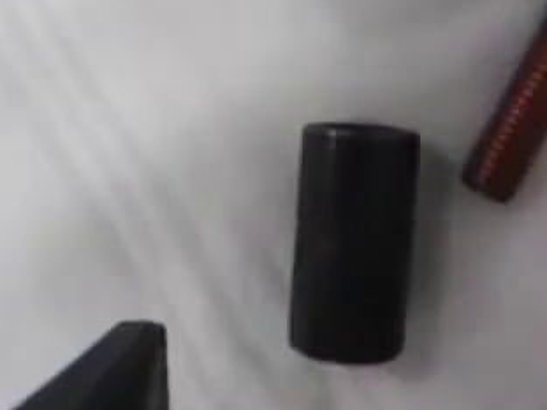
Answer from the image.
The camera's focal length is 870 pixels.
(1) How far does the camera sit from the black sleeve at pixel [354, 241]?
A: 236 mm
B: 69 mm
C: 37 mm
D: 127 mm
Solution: D
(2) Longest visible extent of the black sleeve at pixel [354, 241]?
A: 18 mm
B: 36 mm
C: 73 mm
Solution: B
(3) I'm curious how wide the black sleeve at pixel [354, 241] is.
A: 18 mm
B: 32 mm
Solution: A
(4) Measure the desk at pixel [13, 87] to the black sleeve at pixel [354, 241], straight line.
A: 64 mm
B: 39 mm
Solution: A
